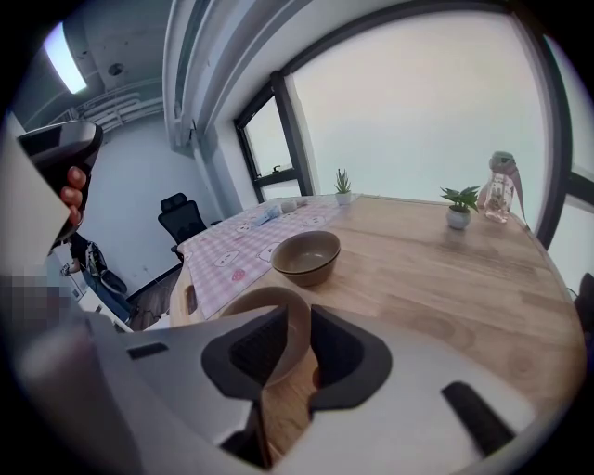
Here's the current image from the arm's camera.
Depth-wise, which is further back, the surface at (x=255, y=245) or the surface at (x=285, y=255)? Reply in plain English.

Probably the surface at (x=255, y=245).

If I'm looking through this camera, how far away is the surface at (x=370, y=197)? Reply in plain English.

55.1 centimetres.

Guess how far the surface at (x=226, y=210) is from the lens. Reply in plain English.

I'd estimate 215.7 centimetres.

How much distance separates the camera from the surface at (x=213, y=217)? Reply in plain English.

Estimated at 223.8 centimetres.

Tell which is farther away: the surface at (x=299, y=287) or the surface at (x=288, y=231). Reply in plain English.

It would be the surface at (x=288, y=231).

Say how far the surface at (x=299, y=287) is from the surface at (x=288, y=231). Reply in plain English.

Straight line: 24.4 centimetres.

